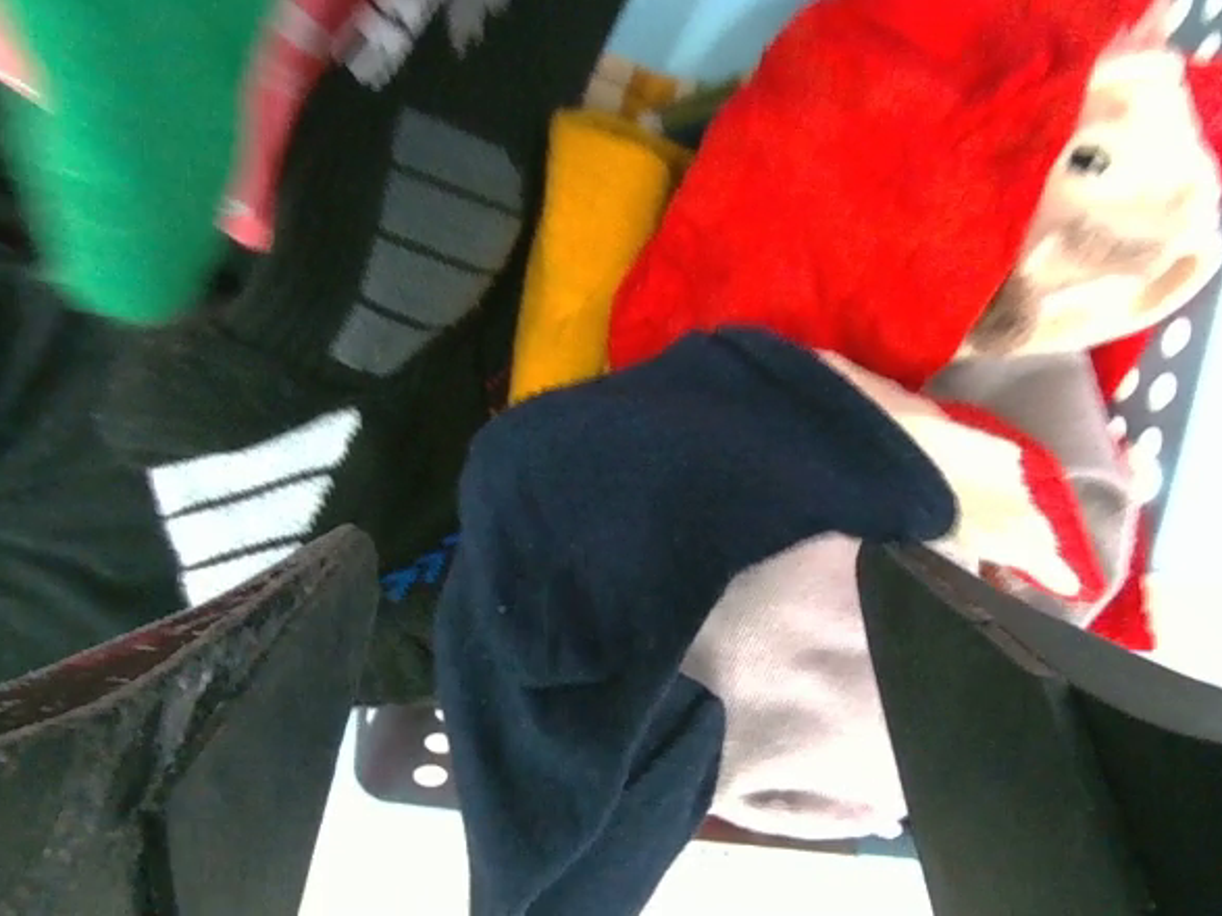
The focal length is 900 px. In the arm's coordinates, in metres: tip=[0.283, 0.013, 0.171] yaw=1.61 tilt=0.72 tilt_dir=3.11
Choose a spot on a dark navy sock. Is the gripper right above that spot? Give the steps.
Dark navy sock: pixel (660, 473)
Spot straight below the gripper: (621, 546)
Error right in the image ≈ 0.006 m
Error up in the image ≈ 0.013 m
Image right, in the arm's axes = (cos(yaw), sin(yaw)) = (cos(1.61), sin(1.61)) = (-0.039, 0.999)
Image up, in the arm's axes = (-sin(yaw), cos(yaw)) = (-0.999, -0.039)
Move = error right * image right + error up * image up = 0.006 * (-0.039, 0.999) + 0.013 * (-0.999, -0.039) = (-0.013, 0.005) m
Target = tip + move = (0.283, 0.013) + (-0.013, 0.005) = (0.270, 0.018) m
Length of the move = sqrt((-0.013)^2 + 0.005^2) = 0.014 m
Lined up (within 0.02 m)? 0.014 < 0.02, so yes
